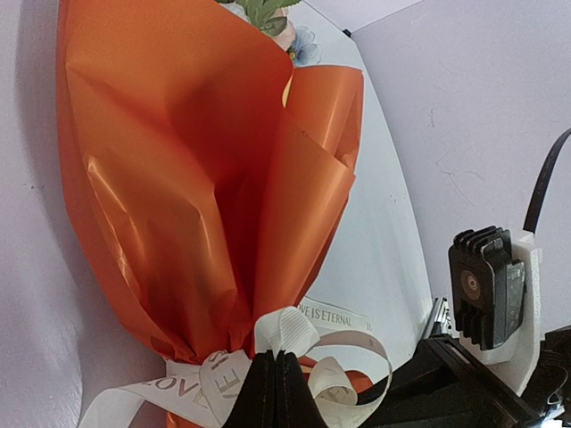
Based on this photo, what's the distance between the cream ribbon at (x=285, y=334) and the surface at (x=485, y=19)? Report lengths in cm.
=> About 83.0 centimeters
What depth does the camera see the cream ribbon at (x=285, y=334) at? Report lengths in cm.
=> About 9.6 centimeters
how far is the surface at (x=414, y=193) from the surface at (x=470, y=107) in real life
Report lengths in cm.
=> About 25.6 centimeters
How far is the surface at (x=202, y=93) from where the picture was taken? Report lengths in cm.
=> About 12.4 centimeters
What depth does the camera see the surface at (x=414, y=193) at? Report lengths in cm.
=> About 70.0 centimeters
How much further from the camera does the surface at (x=511, y=157) appear to be than the surface at (x=136, y=406)? Report lengths in cm.
=> About 42.3 centimeters
Calculate the distance from the surface at (x=123, y=24) to the surface at (x=136, y=406). Report lengths in cm.
=> About 18.2 centimeters
Tell me the distance between the camera and the surface at (x=470, y=107). Report lengths in cm.
=> About 59.2 centimeters
